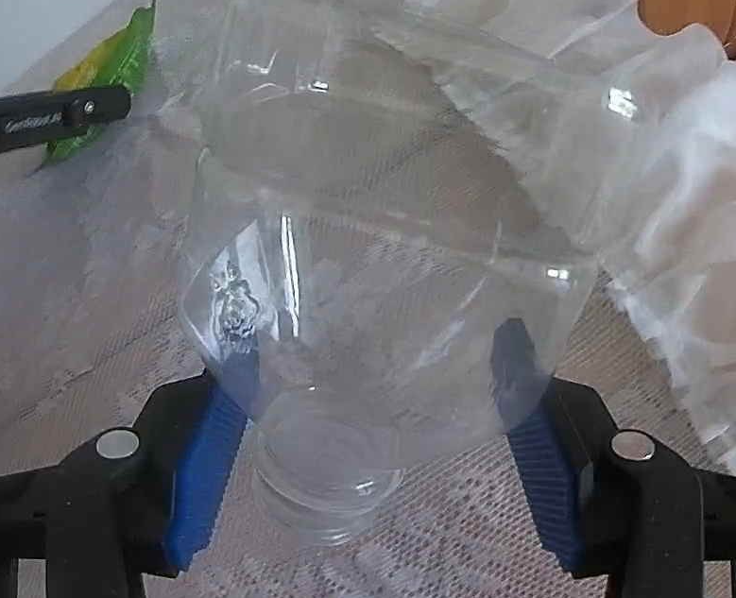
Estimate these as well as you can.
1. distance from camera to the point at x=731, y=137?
16.1cm
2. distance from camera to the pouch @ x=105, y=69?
26.9cm
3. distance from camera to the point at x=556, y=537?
7.9cm
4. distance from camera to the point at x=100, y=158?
27.9cm
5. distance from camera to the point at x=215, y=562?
17.9cm
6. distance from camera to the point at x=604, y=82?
18.1cm
